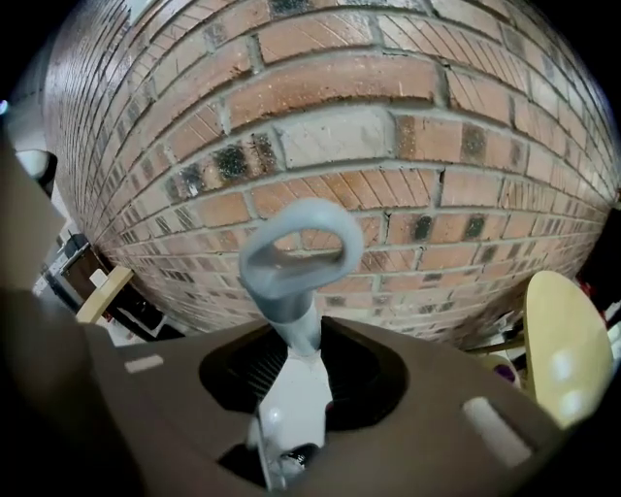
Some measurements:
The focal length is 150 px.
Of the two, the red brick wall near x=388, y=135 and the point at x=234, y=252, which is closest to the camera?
red brick wall near x=388, y=135
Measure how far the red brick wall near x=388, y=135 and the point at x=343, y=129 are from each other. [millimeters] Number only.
47
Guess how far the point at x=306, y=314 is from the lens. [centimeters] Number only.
7.9
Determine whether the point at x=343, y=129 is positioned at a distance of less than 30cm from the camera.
yes
